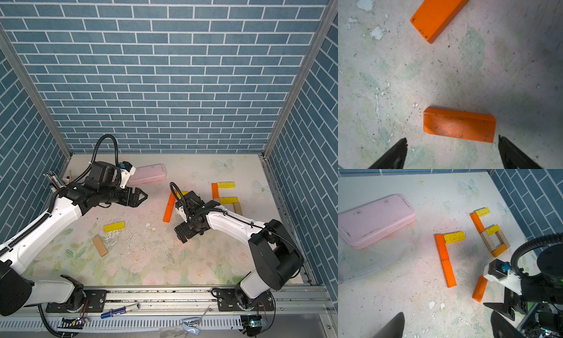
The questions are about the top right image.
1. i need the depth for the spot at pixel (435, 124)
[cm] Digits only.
12
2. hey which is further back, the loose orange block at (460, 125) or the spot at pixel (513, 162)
loose orange block at (460, 125)
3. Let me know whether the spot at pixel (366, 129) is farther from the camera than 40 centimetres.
nope
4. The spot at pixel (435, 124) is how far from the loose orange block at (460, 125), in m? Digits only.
0.03
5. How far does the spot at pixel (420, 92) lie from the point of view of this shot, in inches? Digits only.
5
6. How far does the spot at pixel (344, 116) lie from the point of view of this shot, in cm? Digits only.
15
